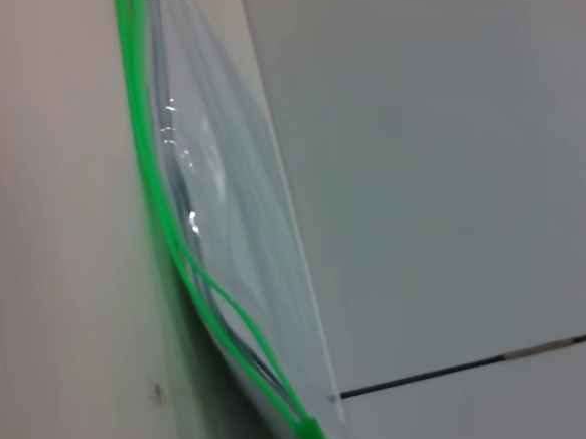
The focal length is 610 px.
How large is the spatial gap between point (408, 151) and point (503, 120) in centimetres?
7.4

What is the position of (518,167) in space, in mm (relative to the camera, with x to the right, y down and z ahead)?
(164, -38, 447)

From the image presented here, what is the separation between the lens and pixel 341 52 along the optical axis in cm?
49.6

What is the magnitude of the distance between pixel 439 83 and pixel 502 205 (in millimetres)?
110

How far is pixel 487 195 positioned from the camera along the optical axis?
0.45 meters

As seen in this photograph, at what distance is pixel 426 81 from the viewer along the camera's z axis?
1.574 feet

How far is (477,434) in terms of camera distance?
400 millimetres

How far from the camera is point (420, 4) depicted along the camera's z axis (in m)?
0.50

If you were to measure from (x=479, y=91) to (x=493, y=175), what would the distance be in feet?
0.23

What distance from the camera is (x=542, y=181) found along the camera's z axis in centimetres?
44.0

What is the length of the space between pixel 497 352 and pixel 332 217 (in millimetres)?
150

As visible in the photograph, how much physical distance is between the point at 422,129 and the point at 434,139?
12mm

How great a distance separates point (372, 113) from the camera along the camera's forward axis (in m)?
0.48

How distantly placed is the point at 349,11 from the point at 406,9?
0.05 m

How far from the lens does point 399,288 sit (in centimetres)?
43.9

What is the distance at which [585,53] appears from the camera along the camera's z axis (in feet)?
1.51

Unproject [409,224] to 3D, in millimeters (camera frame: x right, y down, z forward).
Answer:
(86, 3, 451)

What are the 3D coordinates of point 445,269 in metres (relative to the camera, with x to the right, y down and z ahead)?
(0.109, 0.036, 0.436)
